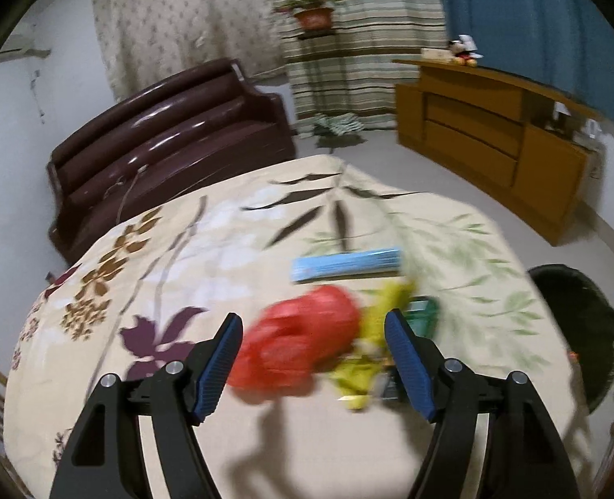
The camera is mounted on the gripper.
> Checking: how far is the spot at x=245, y=132 from my camera right now (cm)? A rough figure will do. Return JSON.
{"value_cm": 158}
> I'm trying to tell which is farther from the camera, the spot at x=359, y=276 or the spot at x=342, y=50. Return JSON.
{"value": "spot at x=342, y=50"}
> Say which is more distant from the camera: the spot at x=230, y=455 or the spot at x=196, y=374. Return JSON.
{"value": "spot at x=230, y=455"}
> What's the z-distance of the spot at x=179, y=208 from the camera (cm)? A rough figure will do. Return JSON.
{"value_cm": 39}
> what is distance of the spot at x=268, y=358 to the camera
Report lengths in cm. A rough figure will do. Return JSON.
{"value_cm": 13}
> Estimate how far the spot at x=359, y=276 lies from the spot at x=245, y=132 in the physical scene. Report lengths in cm. A rough figure will do. Return JSON.
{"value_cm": 168}
> Could you tell me how far apart the spot at x=179, y=208 and the spot at x=268, y=358 really are (cm)? A rough figure will do. Return JSON.
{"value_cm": 36}
